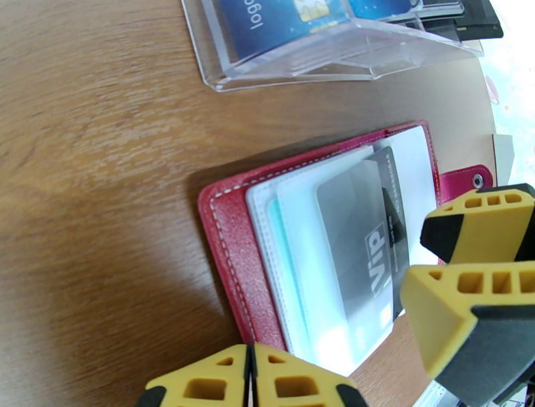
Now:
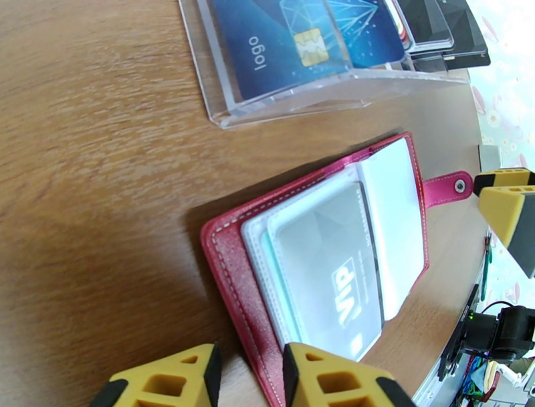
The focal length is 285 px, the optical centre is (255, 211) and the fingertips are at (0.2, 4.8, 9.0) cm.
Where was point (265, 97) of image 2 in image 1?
[261, 53]
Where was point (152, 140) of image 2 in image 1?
[140, 104]
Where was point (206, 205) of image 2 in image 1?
[200, 172]
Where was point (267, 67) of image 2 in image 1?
[264, 25]
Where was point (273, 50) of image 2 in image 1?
[270, 8]
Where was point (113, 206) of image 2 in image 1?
[96, 172]
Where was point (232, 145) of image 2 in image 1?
[229, 110]
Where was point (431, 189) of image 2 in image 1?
[449, 182]
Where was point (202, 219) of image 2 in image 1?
[196, 187]
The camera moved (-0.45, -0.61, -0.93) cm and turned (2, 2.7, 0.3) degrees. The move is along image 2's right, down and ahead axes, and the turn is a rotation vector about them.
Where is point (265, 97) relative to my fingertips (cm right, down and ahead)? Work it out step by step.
Same point in image 1: (261, 53)
Lens distortion: too large to triangulate
Depth ≈ 7.8 cm
Right of the camera ≈ 0.3 cm
Down from the camera ≈ -3.3 cm
From the fingertips = (right, down, depth) − fingertips = (0.3, -3.3, 7.8) − (0.2, 4.8, 9.0) = (0.1, -8.1, -1.2) cm
Between the fingers? no
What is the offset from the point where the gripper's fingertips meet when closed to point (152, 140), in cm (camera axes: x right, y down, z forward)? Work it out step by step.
Same point in image 1: (140, 104)
Lens distortion: too large to triangulate
Depth ≈ 7.8 cm
Right of the camera ≈ -3.0 cm
Down from the camera ≈ -2.1 cm
From the fingertips = (right, down, depth) − fingertips = (-3.0, -2.1, 7.8) − (0.2, 4.8, 9.0) = (-3.2, -6.9, -1.2) cm
Between the fingers? no
